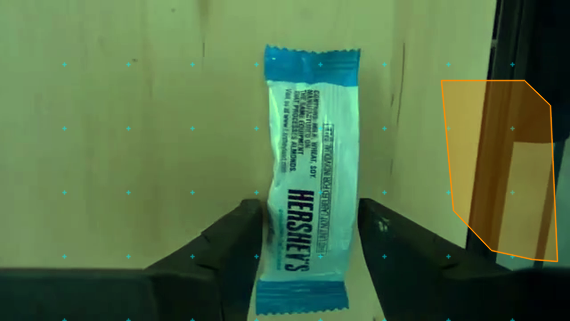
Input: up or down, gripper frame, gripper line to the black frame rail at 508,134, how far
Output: Nudge it 0.024 meters up.
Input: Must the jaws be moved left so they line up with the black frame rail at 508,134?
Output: No
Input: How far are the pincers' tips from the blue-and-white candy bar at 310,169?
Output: The gap is 0.024 meters.
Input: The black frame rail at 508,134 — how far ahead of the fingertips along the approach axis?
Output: Close to 0.027 meters.
